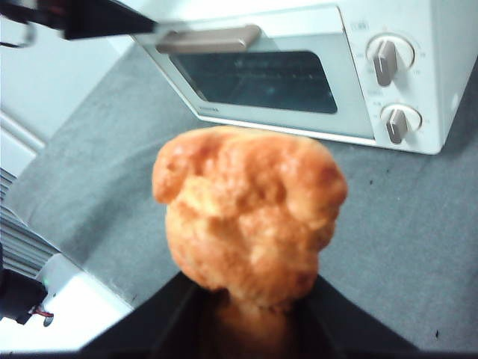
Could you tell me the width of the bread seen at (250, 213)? 1.9 in
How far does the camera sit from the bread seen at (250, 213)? 3.2 in
